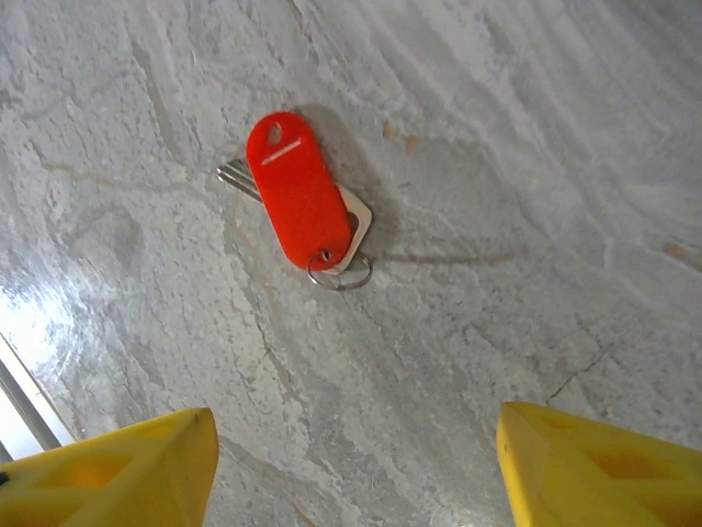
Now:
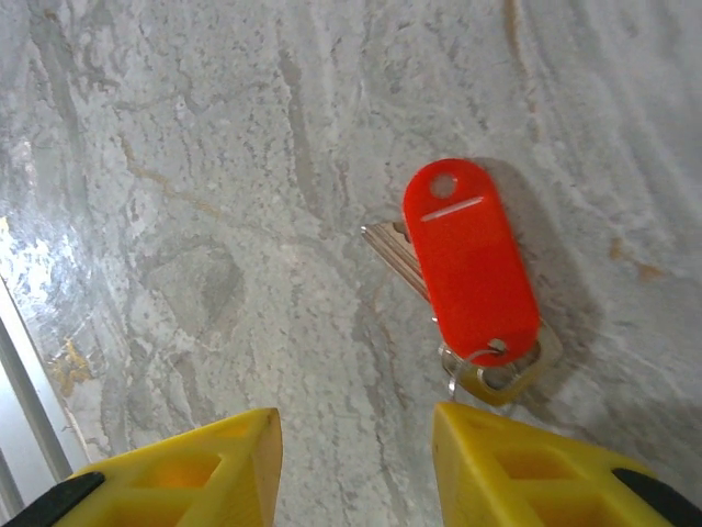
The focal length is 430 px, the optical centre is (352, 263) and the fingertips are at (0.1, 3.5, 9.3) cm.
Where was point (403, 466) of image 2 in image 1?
[280, 344]
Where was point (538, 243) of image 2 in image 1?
[335, 140]
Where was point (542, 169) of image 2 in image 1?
[326, 83]
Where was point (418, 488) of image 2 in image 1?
[294, 358]
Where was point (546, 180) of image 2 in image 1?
[330, 91]
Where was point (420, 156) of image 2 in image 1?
[243, 97]
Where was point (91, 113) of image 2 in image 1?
[6, 129]
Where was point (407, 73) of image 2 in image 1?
[221, 35]
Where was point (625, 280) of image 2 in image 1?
[398, 151]
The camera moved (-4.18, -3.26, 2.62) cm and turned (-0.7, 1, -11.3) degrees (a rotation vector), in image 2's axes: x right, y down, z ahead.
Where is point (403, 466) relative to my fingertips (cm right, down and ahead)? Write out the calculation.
Same point in image 1: (280, 344)
Lens distortion: small
Corrected for the turn = (280, 344) rotated by (0.7, -1, 11.3) degrees = (258, 322)
Shift in x = 258 - 403 = -145 px
Pixels from centre = 258 - 352 = -94 px
Depth = (focal length × move right - pixels from centre × move ahead) / shift = (430 × (-4.18) - (-94) × 2.62) / (-145) = (-1797.4 - (-246.28)) / (-145) = -1551.12 / (-145) = 10.7 cm
Right of the camera = (x - centre x) × depth / focal length = (403 - 352) × 10.7 / 430 = 1.3 cm
Down from the camera = (y - centre y) × depth / focal length = (466 - 263) × 10.7 / 430 = 5.1 cm
Offset = (right, down, depth) - fingertips = (1.3, 5.1, 10.7) - (0.1, 3.5, 9.3) = (1.2, 1.6, 1.4) cm
Between the fingers? no
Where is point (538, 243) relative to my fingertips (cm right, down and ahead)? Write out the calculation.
Same point in image 1: (335, 140)
Lens distortion: small
Corrected for the turn = (335, 140) rotated by (0.7, -1, 11.3) degrees = (353, 133)
Shift in x = 353 - 538 = -185 px
Pixels from centre = 353 - 352 = 1 px
Depth = (focal length × move right - pixels from centre × move ahead) / shift = (430 × (-4.18) - 1 × 2.62) / (-185) = (-1797.4 - 2.62) / (-185) = -1800.02 / (-185) = 9.7 cm
Right of the camera = (x - centre x) × depth / focal length = (538 - 352) × 9.7 / 430 = 4.2 cm
Down from the camera = (y - centre y) × depth / focal length = (243 - 263) × 9.7 / 430 = -0.5 cm
Offset = (right, down, depth) - fingertips = (4.2, -0.5, 9.7) - (0.1, 3.5, 9.3) = (4.1, -4.0, 0.4) cm
Between the fingers? no
